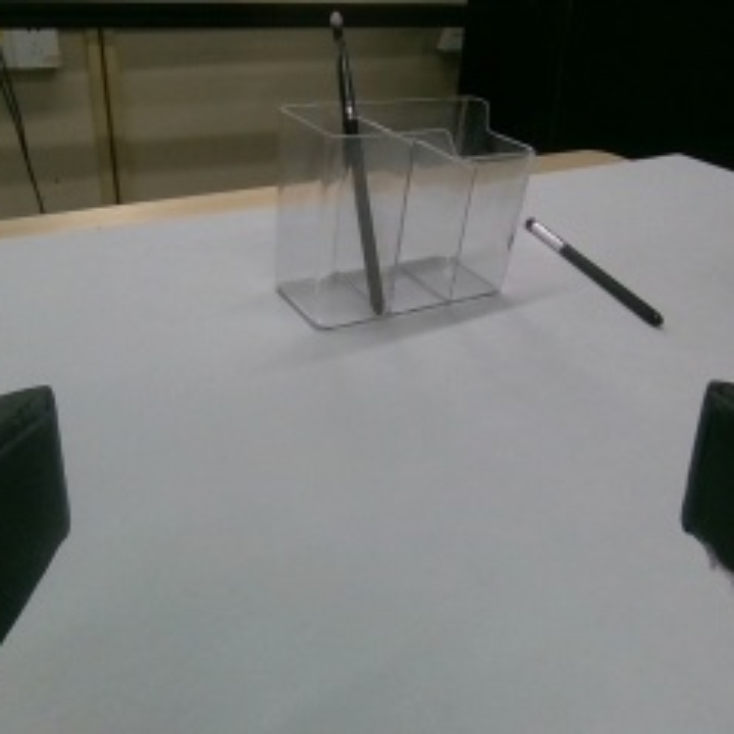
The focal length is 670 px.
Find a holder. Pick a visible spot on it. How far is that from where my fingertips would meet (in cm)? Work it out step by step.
Where the fingertips would meet: at (366, 410), depth ≈ 11.4 cm
Holder: at (444, 172), depth ≈ 32.7 cm
Forward = object depth - fingertip depth = 32.7 - 11.4 = 21.3 cm
Right of the fingertips ≈ 5.7 cm
Down from the fingertips ≈ -10.3 cm
Distance = sqrt(forward^2 + right^2 + down^2) = sqrt(21.3^2 + 5.7^2 + (-10.3)^2) = 24.3 cm
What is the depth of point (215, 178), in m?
1.655
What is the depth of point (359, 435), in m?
0.277
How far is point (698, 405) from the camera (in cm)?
31.1
